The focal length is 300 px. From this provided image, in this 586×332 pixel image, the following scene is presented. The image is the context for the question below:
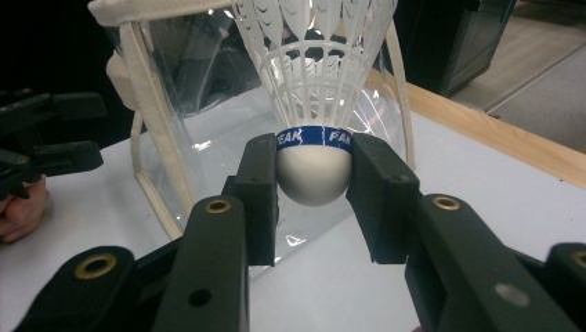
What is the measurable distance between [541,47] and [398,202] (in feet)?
9.494

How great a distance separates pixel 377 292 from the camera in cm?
24.3

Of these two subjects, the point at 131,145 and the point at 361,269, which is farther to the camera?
the point at 131,145

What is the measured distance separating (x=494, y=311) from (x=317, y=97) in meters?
0.081

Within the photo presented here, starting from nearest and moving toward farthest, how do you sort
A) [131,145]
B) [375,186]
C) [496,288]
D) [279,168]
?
[496,288]
[375,186]
[279,168]
[131,145]

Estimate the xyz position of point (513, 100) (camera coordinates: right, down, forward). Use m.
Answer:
(1.274, -0.377, 1.718)

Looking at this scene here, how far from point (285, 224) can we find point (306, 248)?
0.032 meters

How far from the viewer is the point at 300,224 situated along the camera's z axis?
294mm

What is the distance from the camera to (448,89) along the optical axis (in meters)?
1.545

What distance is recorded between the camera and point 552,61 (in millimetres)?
2024

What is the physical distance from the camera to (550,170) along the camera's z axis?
35.8cm

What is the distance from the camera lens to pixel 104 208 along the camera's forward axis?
321mm

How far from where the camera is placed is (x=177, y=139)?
6.45 inches

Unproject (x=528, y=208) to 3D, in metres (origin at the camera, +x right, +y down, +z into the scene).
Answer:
(0.235, 0.042, 0.297)

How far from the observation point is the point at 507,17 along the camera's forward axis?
169.6 centimetres

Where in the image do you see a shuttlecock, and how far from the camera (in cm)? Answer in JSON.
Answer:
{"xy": [314, 109], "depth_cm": 10.9}

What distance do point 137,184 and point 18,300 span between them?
14.0cm
